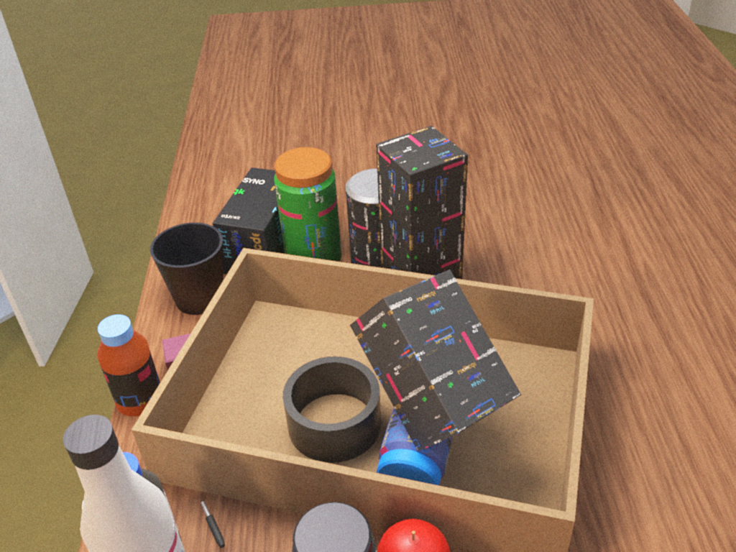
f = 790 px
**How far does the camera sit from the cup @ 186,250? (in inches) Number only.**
36.3

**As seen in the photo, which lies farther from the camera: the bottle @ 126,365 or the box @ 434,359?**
bottle

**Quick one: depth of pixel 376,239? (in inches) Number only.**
35.1

